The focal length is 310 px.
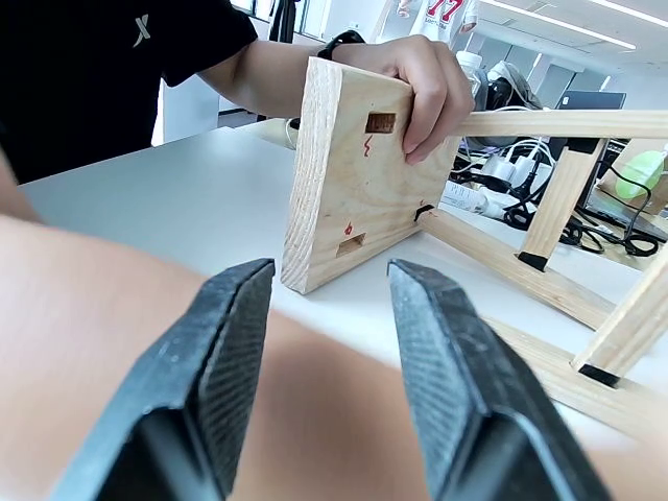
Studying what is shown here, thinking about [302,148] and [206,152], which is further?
[206,152]

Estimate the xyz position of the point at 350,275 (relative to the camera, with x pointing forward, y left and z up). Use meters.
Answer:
(0.268, -0.015, -0.013)

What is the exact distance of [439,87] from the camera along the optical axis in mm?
220

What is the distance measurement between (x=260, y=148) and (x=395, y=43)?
0.32 metres

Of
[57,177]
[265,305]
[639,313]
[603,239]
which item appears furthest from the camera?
[603,239]

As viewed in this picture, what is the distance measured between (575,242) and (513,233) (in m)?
0.12

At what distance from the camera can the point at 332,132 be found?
0.17m

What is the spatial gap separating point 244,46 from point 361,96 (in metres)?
0.34

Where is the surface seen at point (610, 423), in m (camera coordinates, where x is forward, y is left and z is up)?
(0.199, -0.175, -0.104)

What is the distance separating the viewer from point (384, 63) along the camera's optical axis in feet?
0.81

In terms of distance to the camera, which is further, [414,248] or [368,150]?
[414,248]

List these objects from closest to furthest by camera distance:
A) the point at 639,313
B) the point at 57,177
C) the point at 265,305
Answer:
the point at 265,305, the point at 639,313, the point at 57,177

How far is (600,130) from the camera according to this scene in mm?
236

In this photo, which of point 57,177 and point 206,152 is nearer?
point 57,177

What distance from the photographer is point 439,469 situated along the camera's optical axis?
0.202 feet

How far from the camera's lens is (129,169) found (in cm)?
33.4

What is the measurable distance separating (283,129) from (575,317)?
598mm

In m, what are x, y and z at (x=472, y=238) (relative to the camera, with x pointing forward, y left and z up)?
(0.321, -0.142, 0.022)

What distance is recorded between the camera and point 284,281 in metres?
0.23

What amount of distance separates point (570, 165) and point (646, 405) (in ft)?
0.60

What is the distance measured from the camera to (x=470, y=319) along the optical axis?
0.06 metres

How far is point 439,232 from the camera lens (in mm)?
333

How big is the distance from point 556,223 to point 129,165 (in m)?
0.43
